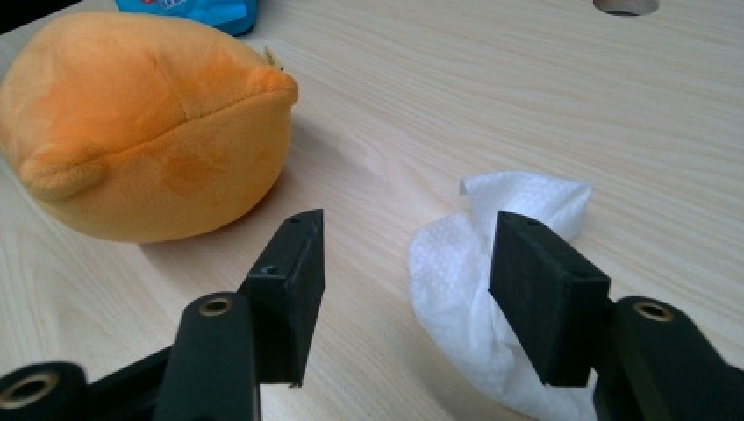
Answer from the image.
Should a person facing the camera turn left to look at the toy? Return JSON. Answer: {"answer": "no"}
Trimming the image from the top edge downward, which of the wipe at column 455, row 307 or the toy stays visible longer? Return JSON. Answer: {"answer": "the wipe"}
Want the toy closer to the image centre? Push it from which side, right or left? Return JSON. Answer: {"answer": "left"}
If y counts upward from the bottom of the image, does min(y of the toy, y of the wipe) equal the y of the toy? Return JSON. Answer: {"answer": "no"}
